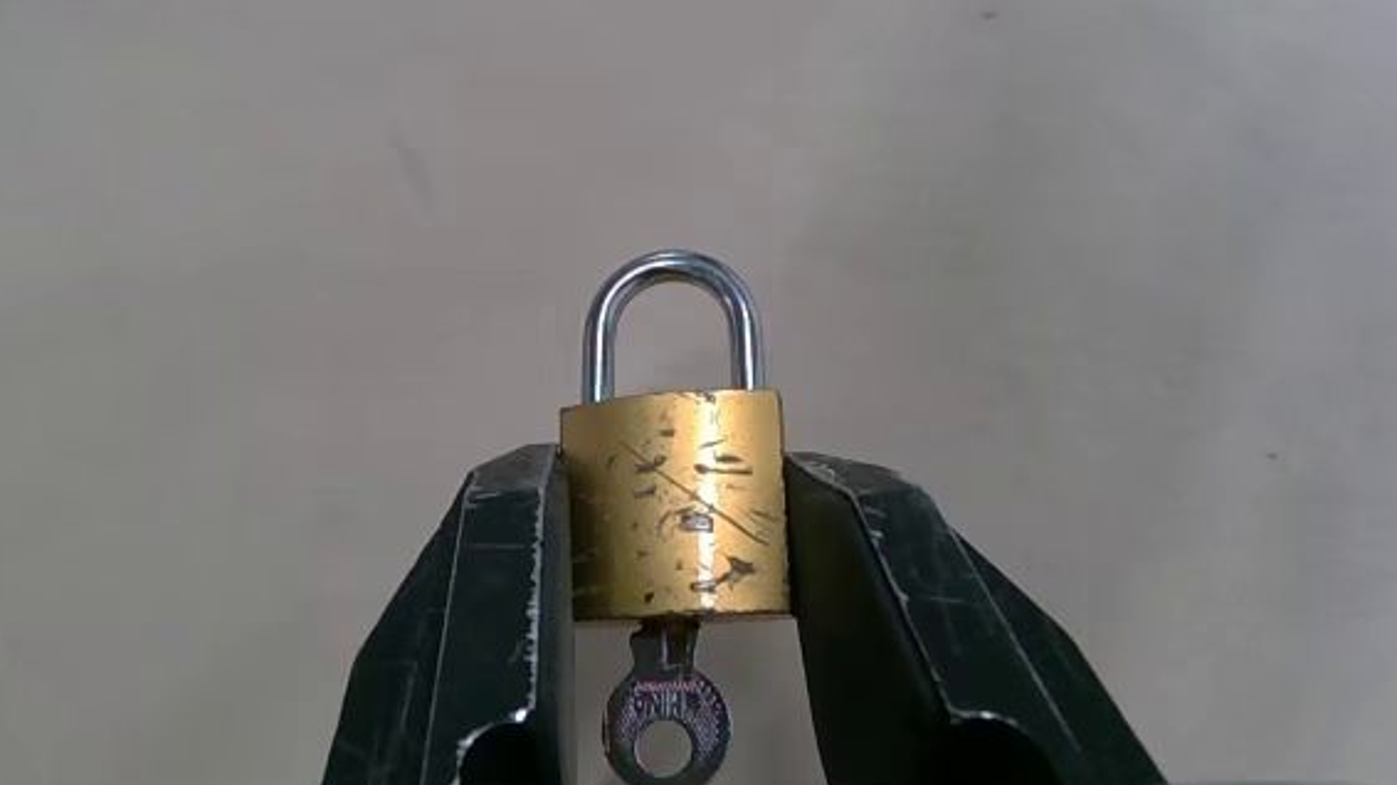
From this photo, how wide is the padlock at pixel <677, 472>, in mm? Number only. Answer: 22
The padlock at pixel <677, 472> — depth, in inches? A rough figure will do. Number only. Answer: 4
